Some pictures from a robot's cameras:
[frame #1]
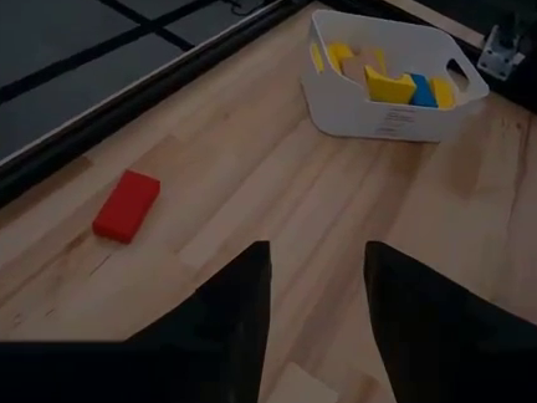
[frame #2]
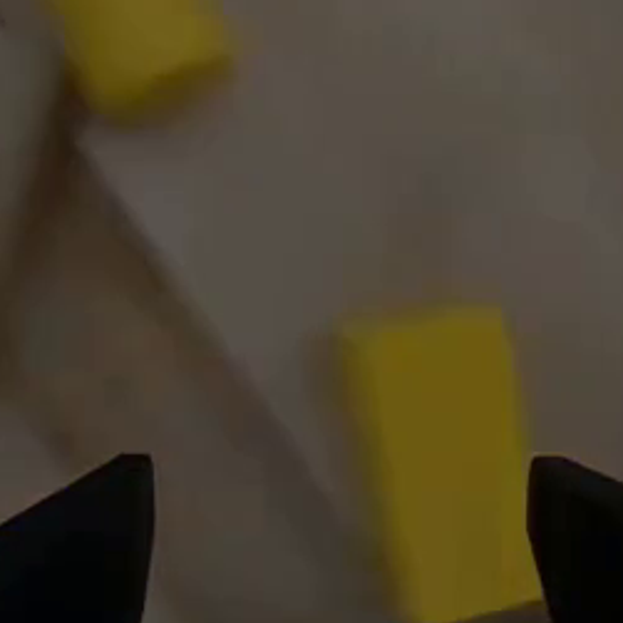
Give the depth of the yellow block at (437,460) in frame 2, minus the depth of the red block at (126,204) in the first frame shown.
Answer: -7.0 inches
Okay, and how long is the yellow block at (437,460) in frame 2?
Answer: 2.4 inches
